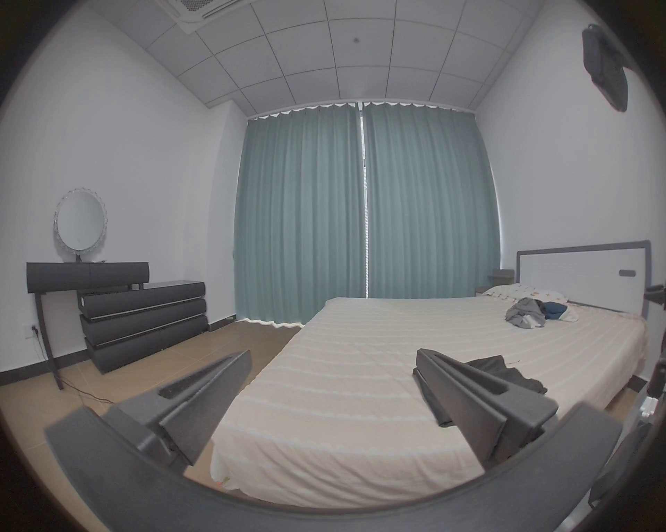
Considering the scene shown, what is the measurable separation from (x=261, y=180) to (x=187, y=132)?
1181mm

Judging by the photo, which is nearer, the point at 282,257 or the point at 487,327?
the point at 487,327

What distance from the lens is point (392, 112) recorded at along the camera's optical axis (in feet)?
5.945

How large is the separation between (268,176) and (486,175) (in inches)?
109.13

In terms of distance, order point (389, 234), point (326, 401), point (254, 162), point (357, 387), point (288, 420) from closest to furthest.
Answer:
point (288, 420) < point (326, 401) < point (357, 387) < point (389, 234) < point (254, 162)

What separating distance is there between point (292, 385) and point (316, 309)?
1612mm

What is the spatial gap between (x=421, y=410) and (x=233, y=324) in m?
2.256

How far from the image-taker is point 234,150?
1935 mm

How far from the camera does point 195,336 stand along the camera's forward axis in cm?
151.2

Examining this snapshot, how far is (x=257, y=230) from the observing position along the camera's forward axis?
6.847 feet

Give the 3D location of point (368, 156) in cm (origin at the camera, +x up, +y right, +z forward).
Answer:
(128.0, 43.2, 186.7)

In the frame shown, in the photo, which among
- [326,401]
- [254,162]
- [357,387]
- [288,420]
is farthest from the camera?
[254,162]

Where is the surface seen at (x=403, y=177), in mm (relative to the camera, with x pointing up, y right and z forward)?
(1012, 816, 1824)

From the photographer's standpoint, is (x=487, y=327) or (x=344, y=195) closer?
(x=487, y=327)

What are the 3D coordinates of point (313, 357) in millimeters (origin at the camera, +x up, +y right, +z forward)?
(-305, -59, 564)

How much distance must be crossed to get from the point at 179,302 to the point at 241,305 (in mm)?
822

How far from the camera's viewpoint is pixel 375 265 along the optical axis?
1.897 metres

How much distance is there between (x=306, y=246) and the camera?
6.568 ft

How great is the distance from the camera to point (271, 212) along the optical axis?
2.059 metres

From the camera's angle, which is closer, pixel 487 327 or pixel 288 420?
pixel 288 420

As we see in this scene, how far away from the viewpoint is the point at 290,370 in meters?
0.479

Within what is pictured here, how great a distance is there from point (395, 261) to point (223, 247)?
1977 millimetres

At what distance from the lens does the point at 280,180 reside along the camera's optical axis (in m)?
2.036
